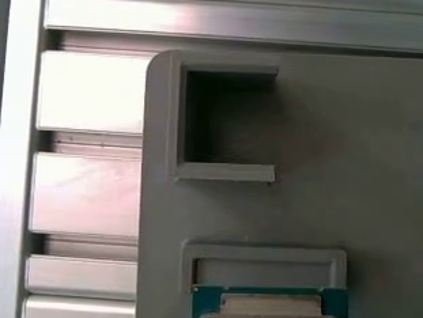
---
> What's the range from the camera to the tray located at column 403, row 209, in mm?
around 198 millimetres
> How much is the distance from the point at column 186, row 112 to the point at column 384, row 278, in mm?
around 97 millimetres
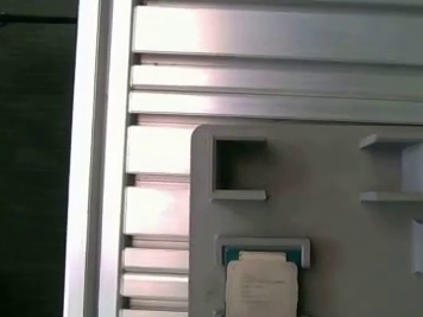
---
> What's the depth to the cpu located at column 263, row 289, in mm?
around 277 millimetres
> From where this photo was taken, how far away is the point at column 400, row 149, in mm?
around 286 millimetres
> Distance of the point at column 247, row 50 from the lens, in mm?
around 311 millimetres
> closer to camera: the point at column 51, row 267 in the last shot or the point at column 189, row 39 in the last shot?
the point at column 189, row 39 in the last shot
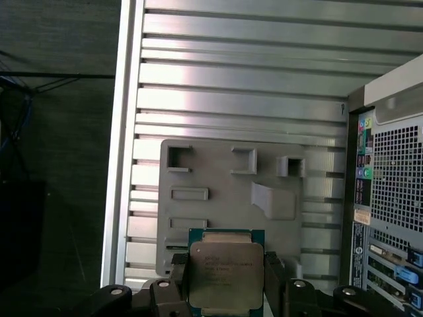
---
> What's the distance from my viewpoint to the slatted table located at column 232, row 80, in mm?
around 408 millimetres
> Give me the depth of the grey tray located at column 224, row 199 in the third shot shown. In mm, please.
around 396 millimetres
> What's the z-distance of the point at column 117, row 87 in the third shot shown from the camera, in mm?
around 406 millimetres
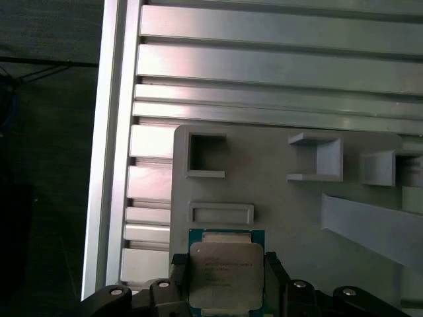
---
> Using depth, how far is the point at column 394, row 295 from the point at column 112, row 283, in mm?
around 266 millimetres
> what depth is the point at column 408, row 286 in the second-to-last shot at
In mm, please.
around 275 millimetres
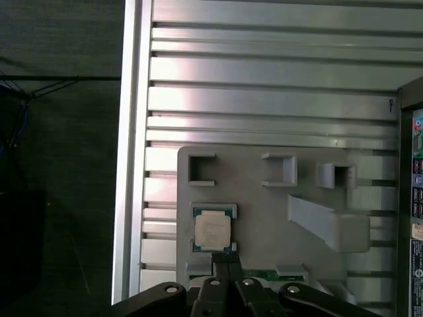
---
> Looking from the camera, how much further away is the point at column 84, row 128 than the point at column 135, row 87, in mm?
around 846 millimetres
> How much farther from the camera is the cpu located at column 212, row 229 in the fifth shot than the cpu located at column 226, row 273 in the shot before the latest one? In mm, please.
168 millimetres
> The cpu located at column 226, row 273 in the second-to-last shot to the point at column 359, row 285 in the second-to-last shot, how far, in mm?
around 168 millimetres
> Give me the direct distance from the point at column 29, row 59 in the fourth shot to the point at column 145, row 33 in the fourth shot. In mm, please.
around 906 millimetres
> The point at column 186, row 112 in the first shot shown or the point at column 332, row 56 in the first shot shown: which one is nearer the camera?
the point at column 186, row 112 in the first shot shown
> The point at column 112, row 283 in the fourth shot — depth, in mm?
around 251 millimetres
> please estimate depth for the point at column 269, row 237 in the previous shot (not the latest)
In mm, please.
around 242 millimetres
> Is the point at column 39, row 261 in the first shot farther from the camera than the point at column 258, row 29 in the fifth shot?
no
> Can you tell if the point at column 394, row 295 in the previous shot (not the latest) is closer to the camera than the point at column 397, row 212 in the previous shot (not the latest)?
no
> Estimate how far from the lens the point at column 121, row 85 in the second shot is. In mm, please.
around 317 millimetres
